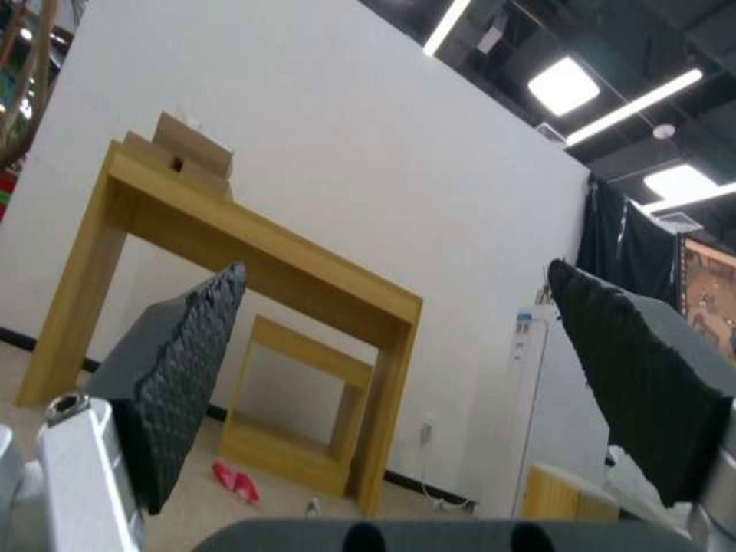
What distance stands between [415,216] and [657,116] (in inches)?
171.36

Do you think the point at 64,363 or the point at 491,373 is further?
the point at 491,373

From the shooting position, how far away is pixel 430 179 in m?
2.476

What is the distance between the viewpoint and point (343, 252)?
7.459 ft

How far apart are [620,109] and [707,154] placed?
147.3 centimetres

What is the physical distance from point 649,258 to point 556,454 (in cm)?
182.1

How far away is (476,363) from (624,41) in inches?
152.92

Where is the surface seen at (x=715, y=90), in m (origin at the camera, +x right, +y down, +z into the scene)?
(3.978, -1.586, 4.232)

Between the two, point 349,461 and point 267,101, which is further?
point 267,101

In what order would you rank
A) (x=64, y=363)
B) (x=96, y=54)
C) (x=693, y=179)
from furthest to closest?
(x=693, y=179), (x=96, y=54), (x=64, y=363)

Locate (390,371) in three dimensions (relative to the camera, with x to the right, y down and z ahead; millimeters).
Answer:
(103, 348, 1787)

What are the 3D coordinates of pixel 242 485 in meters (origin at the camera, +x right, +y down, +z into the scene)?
(-0.450, 0.563, 1.315)

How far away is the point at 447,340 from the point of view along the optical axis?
2.458 metres

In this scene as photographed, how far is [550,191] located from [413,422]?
164.7 cm

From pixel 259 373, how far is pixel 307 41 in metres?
1.515

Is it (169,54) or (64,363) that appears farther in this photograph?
(169,54)

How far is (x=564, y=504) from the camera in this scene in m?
1.539

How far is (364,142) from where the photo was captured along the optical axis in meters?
2.347

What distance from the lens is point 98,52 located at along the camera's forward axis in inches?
76.15

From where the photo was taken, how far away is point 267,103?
2.179 meters

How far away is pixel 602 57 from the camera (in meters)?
4.475

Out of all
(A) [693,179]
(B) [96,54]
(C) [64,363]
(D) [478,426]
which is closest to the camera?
(C) [64,363]

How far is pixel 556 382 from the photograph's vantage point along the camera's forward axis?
199.0 cm
